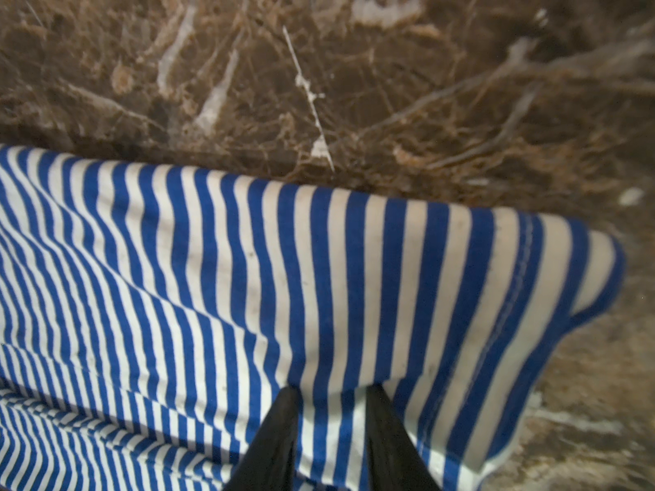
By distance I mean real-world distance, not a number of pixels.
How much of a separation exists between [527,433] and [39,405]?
23.4 centimetres

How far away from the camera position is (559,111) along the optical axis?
0.060 meters

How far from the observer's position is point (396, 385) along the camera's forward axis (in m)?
0.087

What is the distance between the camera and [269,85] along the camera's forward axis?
7.4cm

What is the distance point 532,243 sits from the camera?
0.212 ft

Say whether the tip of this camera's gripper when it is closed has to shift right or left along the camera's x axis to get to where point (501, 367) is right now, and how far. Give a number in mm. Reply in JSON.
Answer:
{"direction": "right", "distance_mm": 47}

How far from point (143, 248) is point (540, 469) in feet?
0.492

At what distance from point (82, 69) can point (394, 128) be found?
0.099m

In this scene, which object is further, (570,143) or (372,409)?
(372,409)

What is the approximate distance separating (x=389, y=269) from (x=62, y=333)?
153 millimetres

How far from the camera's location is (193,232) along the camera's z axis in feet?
0.296

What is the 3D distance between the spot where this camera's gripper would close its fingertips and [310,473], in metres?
0.039

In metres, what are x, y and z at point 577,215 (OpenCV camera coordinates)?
(0.060, -0.007, 0.065)

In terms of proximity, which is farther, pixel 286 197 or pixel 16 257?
pixel 16 257

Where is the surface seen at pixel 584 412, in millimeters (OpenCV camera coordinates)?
(75, 46, 80)

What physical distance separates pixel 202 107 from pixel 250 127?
1.6 centimetres

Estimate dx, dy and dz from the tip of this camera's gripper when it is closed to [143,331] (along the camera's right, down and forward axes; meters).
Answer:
(-0.078, -0.017, 0.019)

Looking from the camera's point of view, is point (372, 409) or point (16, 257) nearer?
point (372, 409)

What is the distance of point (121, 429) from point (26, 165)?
124 millimetres

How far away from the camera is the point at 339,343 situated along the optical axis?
8.7 centimetres

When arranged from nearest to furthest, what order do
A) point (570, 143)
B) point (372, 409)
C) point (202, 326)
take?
1. point (570, 143)
2. point (372, 409)
3. point (202, 326)

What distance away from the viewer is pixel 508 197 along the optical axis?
0.223ft

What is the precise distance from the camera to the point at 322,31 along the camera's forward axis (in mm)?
67

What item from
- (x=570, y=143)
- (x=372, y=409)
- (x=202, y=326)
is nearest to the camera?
(x=570, y=143)

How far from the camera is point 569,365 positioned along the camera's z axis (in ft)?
0.252

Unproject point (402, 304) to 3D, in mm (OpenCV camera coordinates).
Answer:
(21, 16, 78)

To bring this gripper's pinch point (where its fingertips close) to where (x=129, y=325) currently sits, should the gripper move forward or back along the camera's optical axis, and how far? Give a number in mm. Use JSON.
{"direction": "forward", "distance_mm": 20}
